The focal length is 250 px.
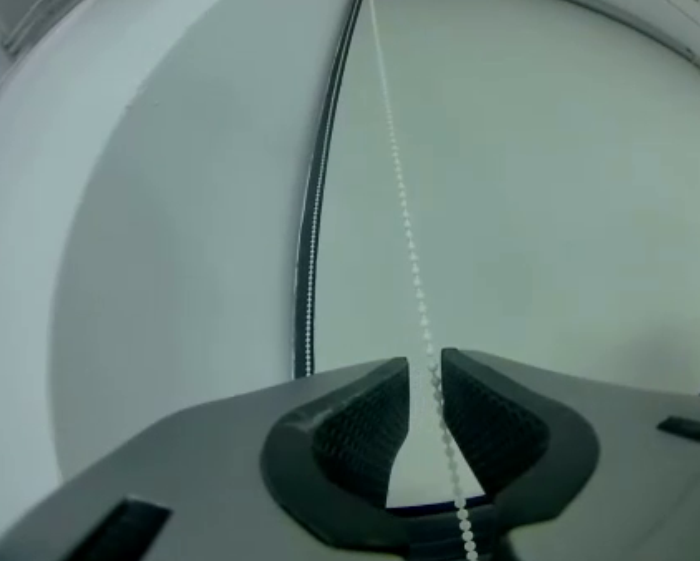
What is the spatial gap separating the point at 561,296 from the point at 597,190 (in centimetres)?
18.0

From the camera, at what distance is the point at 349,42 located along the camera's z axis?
34.0cm

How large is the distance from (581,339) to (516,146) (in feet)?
0.865

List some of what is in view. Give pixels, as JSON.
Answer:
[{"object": "white bead chain", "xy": [400, 178]}]

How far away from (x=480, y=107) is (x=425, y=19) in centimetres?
30.1

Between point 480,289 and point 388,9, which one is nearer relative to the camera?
point 480,289

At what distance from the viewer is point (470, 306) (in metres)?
0.237

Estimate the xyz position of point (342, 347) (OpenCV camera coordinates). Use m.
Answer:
(-0.008, 0.066, 0.252)

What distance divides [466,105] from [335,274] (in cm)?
30.2

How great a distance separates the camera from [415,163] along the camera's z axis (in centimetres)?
27.3

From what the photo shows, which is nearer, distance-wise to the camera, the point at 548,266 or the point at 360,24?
the point at 548,266

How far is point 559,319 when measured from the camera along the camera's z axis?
8.41 inches

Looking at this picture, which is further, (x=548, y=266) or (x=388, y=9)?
(x=388, y=9)

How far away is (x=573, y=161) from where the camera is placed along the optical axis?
235 mm

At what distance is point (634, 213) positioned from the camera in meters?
0.205

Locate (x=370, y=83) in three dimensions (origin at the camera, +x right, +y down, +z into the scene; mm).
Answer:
(16, -294, 310)

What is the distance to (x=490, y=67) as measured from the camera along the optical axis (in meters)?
0.286

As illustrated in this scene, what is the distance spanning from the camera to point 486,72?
28.5 cm
